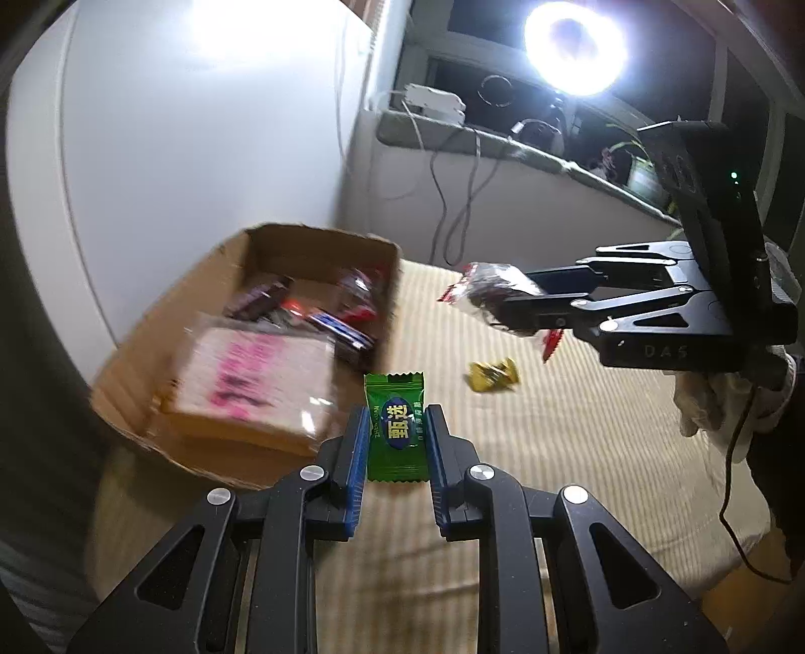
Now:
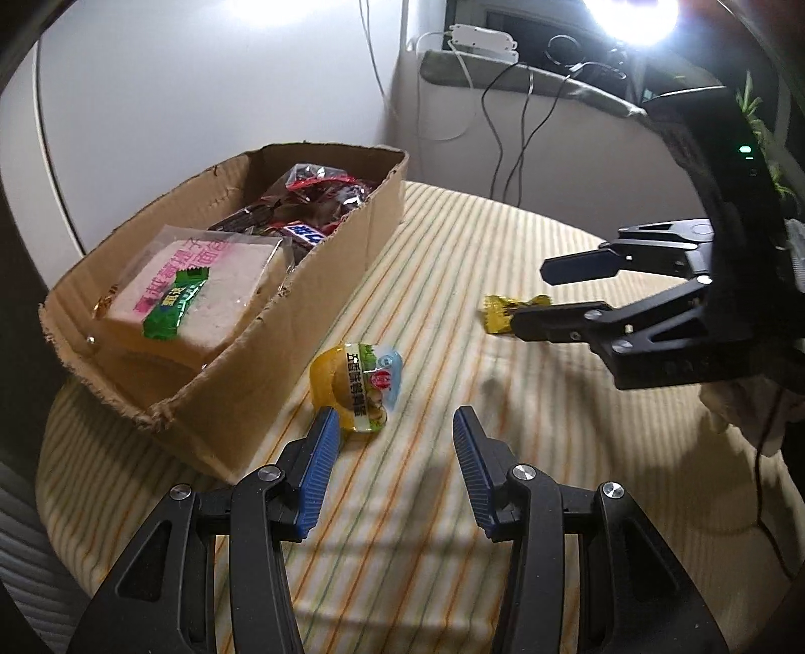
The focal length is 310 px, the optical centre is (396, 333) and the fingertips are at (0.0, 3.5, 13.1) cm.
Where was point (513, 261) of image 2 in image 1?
[481, 329]
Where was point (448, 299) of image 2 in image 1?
[440, 368]
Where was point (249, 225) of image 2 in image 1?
[270, 308]
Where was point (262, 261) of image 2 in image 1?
[315, 355]
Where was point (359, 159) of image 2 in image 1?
[357, 248]
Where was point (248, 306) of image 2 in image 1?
[324, 398]
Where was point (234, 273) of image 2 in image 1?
[296, 368]
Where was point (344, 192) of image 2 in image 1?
[354, 284]
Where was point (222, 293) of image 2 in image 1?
[294, 386]
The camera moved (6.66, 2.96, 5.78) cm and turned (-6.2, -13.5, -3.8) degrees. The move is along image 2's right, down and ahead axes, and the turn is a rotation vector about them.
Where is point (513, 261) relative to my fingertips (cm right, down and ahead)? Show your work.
Same point in image 1: (481, 329)
Lens distortion: too large to triangulate
Estimated depth ≈ 23.0 cm
Right of the camera ≈ 9.4 cm
Down from the camera ≈ -5.7 cm
From the fingertips = (right, down, depth) − fingertips = (9.4, -5.7, 23.0) − (0.0, 3.5, 13.1) = (9.4, -9.2, 9.9) cm
Between the fingers? no
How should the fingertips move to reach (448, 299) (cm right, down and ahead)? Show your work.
Same point in image 1: (440, 368)
Lens distortion: small
Corrected for the turn = (440, 368) rotated by (6.2, 13.5, 3.8) degrees = (517, 341)
Shift in x = 517 − 448 = 69 px
Pixels from centre = 517 − 396 = 121 px
Depth = (focal length × move right − pixels from centre × move ahead) ÷ shift = (310 × 6.66 − 121 × 5.78) ÷ 69 = (2064.6 − 699.38) ÷ 69 = 1365.22 ÷ 69 = 19.8 cm
Right of the camera = (x − centre x) × depth ÷ focal length = (448 − 396) × 19.8 ÷ 310 = 3.3 cm
Down from the camera = (y − centre y) × depth ÷ focal length = (299 − 333) × 19.8 ÷ 310 = -2.2 cm
From the fingertips = (right, down, depth) − fingertips = (3.3, -2.2, 19.8) − (0.0, 3.5, 13.1) = (3.3, -5.7, 6.7) cm
Between the fingers? no
